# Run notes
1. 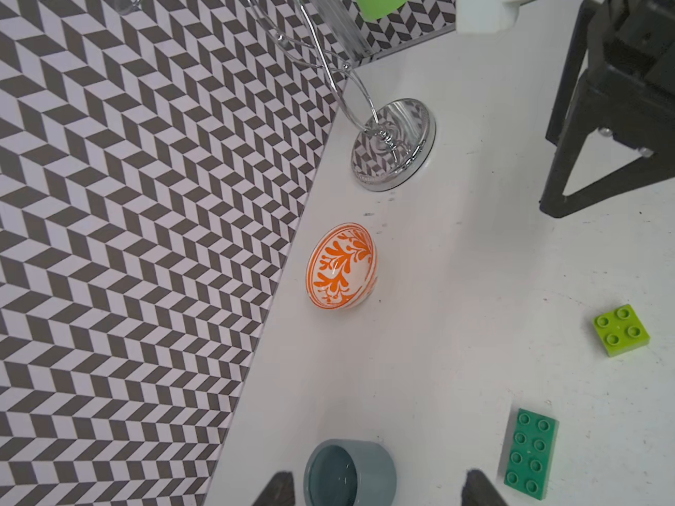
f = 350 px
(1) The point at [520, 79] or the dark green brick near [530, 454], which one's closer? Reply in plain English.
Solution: The dark green brick near [530, 454] is nearer the lens.
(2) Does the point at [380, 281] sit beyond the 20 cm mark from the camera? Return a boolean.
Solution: true
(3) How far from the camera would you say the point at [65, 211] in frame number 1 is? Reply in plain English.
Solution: It's roughly 44.3 cm from the lens.
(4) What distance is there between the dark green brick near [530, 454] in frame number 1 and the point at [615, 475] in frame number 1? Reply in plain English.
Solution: approx 6.3 cm
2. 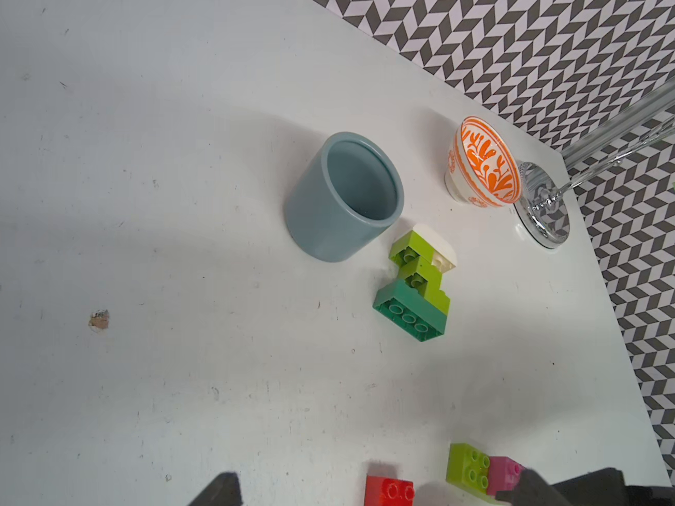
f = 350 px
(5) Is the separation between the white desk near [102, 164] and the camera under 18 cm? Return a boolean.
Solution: false
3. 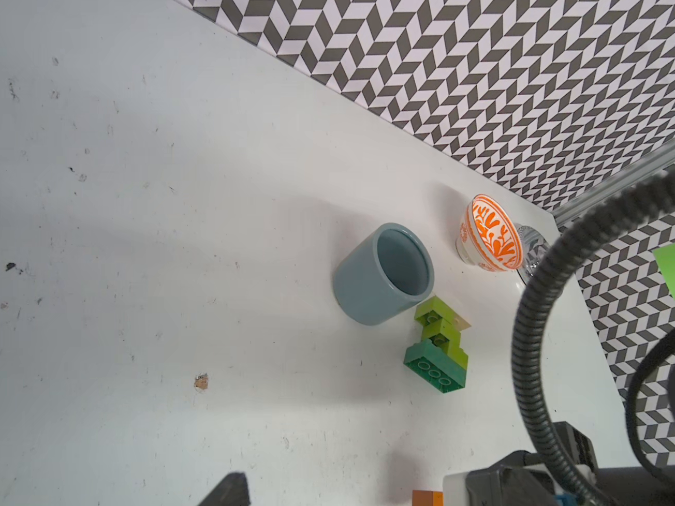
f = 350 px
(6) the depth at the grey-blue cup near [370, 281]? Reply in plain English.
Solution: It's about 31.2 cm away.
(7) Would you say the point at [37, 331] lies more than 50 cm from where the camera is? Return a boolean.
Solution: false
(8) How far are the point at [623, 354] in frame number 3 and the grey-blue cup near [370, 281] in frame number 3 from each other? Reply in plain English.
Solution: I get 73.0 cm.
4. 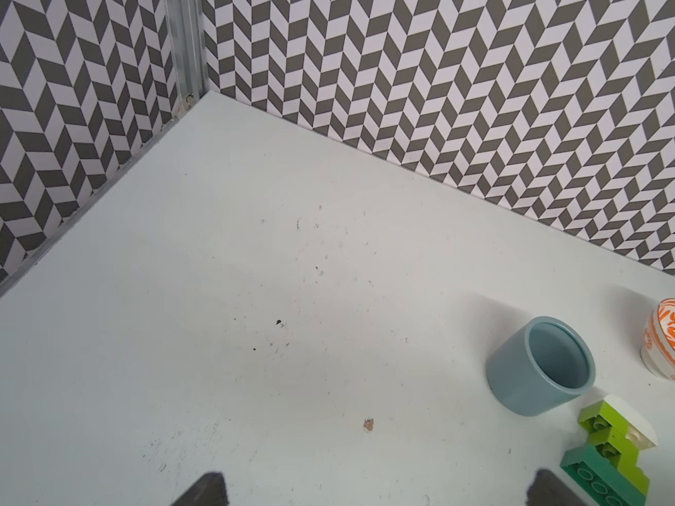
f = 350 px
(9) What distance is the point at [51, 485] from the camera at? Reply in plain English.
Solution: 24.4 cm.
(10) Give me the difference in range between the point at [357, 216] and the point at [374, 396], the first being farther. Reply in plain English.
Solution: Close to 15.3 cm.
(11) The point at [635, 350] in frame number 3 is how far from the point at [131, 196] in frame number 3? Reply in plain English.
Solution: roughly 92.0 cm
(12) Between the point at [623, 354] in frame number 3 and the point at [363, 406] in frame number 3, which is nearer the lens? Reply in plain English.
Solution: The point at [363, 406] in frame number 3 is closest.
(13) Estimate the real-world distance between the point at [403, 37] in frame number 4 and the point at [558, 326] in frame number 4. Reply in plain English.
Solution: Around 38.0 cm.
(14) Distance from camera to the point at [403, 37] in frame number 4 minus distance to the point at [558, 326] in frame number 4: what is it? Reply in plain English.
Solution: The point at [403, 37] in frame number 4 sits 13.7 cm further back.
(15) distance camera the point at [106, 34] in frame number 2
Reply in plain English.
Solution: About 29.2 cm.
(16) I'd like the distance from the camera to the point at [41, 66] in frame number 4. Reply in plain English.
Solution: Maybe 34.6 cm.
